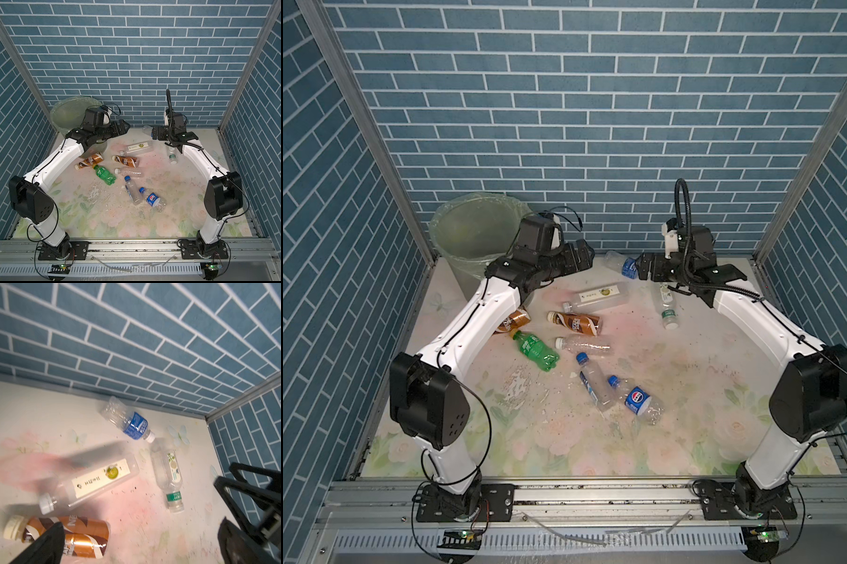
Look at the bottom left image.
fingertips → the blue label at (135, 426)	13.2 in
